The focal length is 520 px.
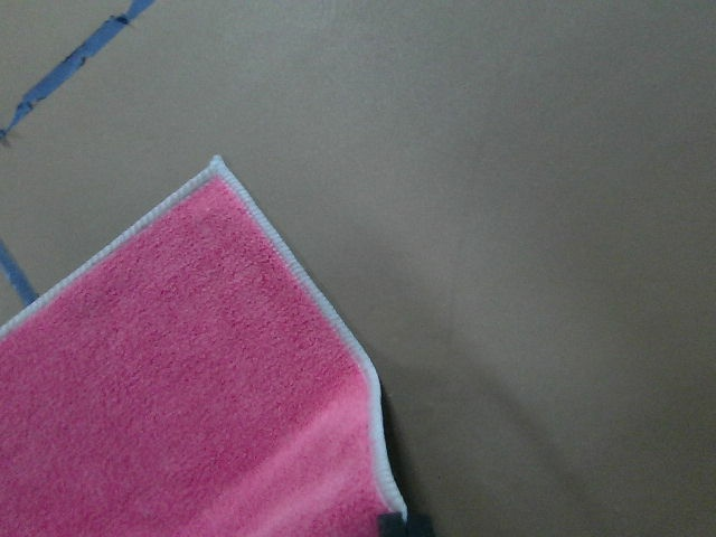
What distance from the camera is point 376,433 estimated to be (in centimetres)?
22.8

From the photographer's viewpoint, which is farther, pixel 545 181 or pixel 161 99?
pixel 161 99

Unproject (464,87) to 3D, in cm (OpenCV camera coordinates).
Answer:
(5.2, -8.8, 25.4)

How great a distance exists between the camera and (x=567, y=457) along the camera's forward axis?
0.765ft

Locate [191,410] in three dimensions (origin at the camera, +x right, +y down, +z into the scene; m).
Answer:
(-0.082, 0.070, 0.253)

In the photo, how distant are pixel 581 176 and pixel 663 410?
11.2 cm

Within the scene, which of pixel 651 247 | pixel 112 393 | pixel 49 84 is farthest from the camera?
pixel 49 84

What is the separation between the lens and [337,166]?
0.258 meters

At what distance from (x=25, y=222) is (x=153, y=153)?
80mm

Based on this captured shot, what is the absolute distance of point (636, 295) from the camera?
0.774 feet

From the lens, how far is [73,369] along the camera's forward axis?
0.861 feet

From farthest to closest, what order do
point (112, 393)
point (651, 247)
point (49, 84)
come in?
point (49, 84) > point (112, 393) > point (651, 247)

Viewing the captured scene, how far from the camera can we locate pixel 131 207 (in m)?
0.269

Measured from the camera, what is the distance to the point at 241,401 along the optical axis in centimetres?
25.1

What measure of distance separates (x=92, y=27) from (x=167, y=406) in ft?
0.681

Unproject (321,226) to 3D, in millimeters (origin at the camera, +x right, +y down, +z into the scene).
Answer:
(-19, -20, 256)

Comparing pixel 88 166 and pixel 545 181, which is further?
pixel 88 166

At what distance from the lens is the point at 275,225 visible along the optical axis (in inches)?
10.20

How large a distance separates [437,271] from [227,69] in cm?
15.1

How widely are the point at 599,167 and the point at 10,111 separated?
309 mm

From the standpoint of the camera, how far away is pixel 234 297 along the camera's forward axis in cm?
25.7

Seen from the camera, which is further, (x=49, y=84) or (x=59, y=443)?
(x=49, y=84)

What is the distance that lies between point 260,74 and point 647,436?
0.254 metres
